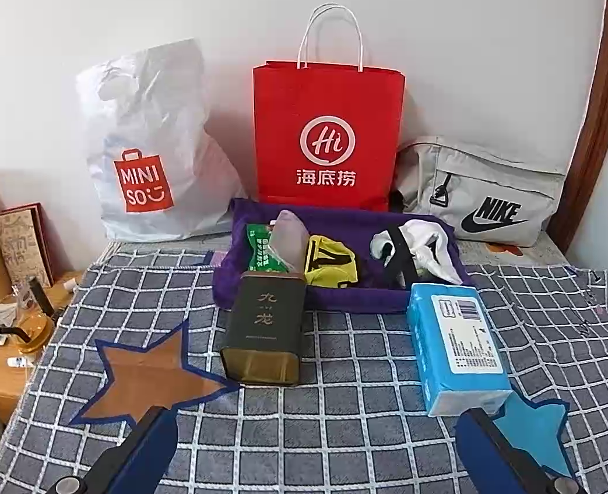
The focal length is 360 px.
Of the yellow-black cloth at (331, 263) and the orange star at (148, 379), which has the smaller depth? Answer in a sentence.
When the yellow-black cloth at (331, 263) and the orange star at (148, 379) are compared by distance to the camera, the closer is the orange star.
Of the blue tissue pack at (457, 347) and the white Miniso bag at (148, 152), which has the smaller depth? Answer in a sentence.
When the blue tissue pack at (457, 347) and the white Miniso bag at (148, 152) are compared by distance to the camera, the closer is the blue tissue pack.
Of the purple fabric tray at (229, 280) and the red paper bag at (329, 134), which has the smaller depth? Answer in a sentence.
When the purple fabric tray at (229, 280) and the red paper bag at (329, 134) are compared by distance to the camera, the closer is the purple fabric tray.
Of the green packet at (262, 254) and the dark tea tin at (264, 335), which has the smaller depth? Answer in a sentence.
When the green packet at (262, 254) and the dark tea tin at (264, 335) are compared by distance to the camera, the closer is the dark tea tin.
